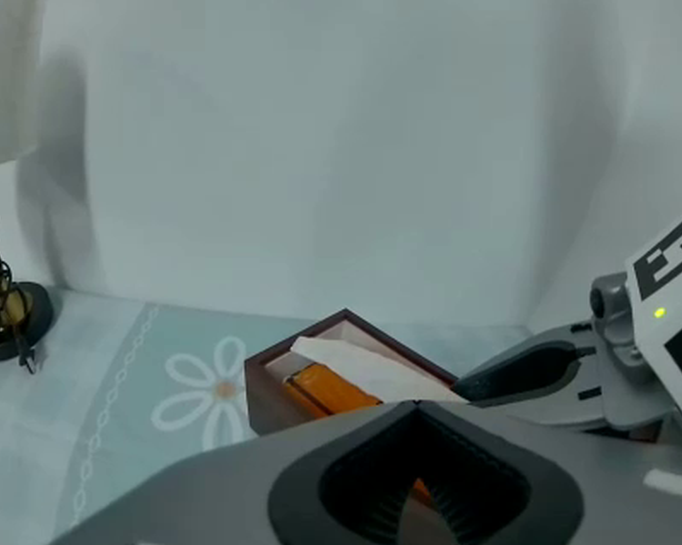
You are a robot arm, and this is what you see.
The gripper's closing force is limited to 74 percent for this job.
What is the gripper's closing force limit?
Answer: 74 percent
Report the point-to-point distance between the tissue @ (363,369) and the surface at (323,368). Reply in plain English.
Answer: Close to 0.048 meters.
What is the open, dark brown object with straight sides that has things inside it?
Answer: A box
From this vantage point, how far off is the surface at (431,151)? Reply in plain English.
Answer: About 0.316 meters.
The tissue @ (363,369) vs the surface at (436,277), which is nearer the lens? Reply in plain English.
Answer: The tissue @ (363,369) is closer.
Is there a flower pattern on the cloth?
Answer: Yes, there is
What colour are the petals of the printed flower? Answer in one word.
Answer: White
